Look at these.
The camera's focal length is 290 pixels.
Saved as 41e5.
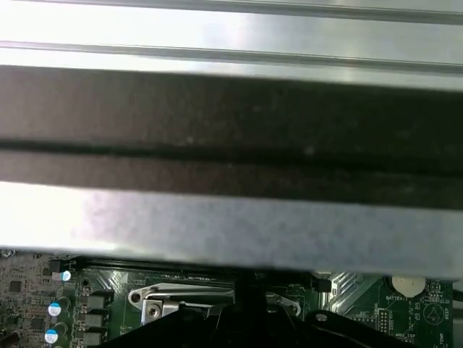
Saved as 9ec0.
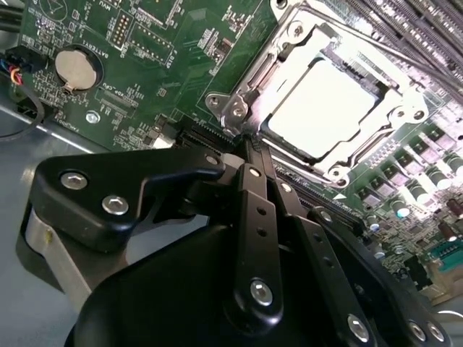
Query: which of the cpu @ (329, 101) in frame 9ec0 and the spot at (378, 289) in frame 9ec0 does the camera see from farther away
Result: the cpu @ (329, 101) in frame 9ec0
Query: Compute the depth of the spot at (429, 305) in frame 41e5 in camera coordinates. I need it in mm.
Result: approx. 172 millimeters
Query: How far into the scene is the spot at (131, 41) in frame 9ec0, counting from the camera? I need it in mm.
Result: approx. 138 millimeters
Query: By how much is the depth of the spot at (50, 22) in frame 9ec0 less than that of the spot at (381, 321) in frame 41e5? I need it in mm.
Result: 37 millimeters
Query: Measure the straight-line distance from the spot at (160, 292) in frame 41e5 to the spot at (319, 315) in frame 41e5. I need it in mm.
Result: approx. 101 millimeters
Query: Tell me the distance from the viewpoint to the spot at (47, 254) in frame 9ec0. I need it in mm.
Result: approx. 75 millimeters
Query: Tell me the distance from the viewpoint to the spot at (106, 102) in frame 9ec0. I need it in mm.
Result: approx. 158 millimeters
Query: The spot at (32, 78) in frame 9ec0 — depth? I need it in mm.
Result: approx. 151 millimeters
